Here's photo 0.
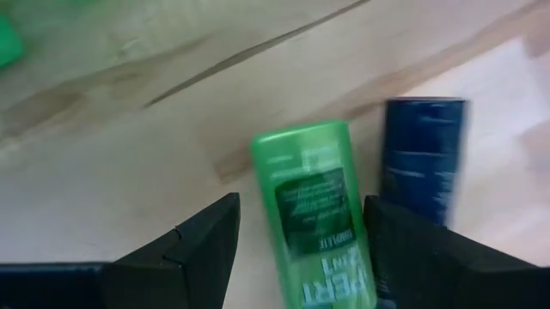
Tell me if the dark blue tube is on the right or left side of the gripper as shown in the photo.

right

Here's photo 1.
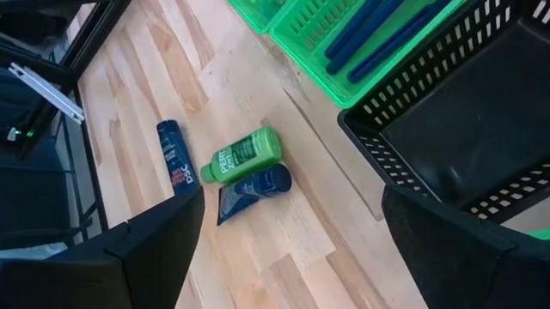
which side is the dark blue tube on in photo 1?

left

